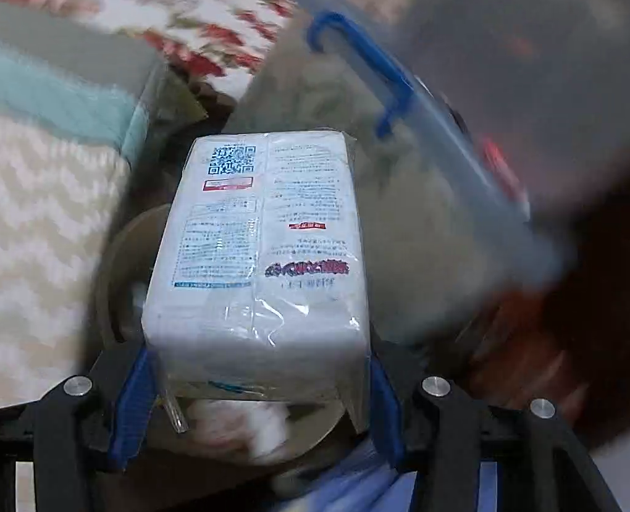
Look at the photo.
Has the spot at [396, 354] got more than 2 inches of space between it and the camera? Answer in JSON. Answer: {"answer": true}
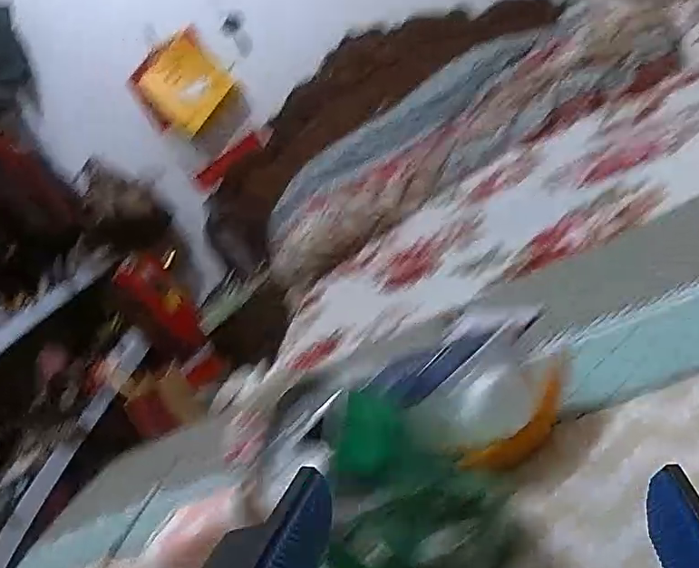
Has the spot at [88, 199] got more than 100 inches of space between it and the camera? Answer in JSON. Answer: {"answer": false}
